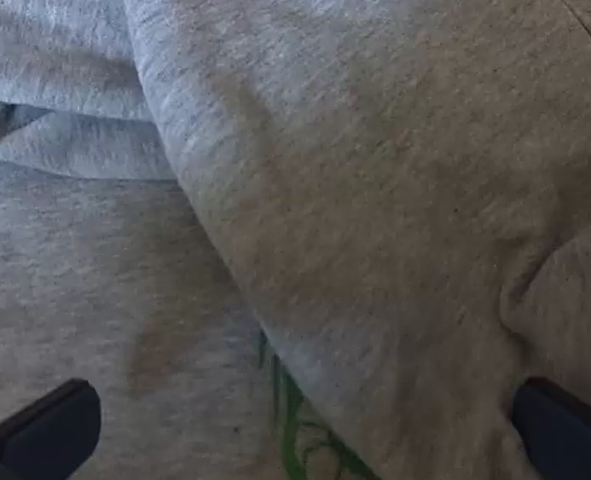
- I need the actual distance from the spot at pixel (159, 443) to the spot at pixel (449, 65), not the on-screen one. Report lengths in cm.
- 13.4 cm.
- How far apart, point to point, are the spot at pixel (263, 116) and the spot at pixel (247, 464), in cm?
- 9.3 cm.
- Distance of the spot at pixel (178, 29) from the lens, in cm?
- 16.4 cm.
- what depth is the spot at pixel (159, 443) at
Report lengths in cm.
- 16.4 cm.
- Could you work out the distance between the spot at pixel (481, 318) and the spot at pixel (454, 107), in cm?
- 5.9 cm.
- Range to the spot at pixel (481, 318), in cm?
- 16.3 cm.
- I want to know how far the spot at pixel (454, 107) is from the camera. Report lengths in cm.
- 17.2 cm.
